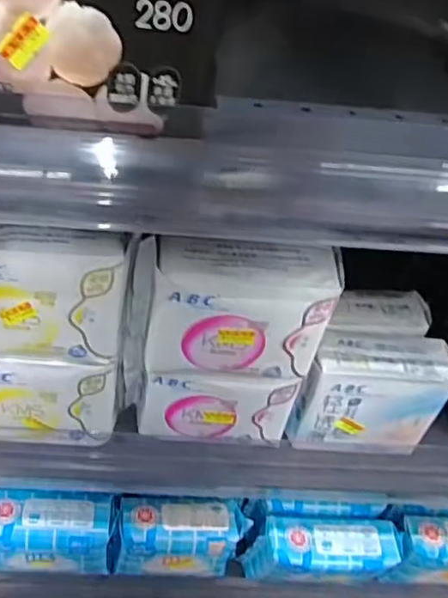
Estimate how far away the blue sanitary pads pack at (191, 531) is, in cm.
57.8
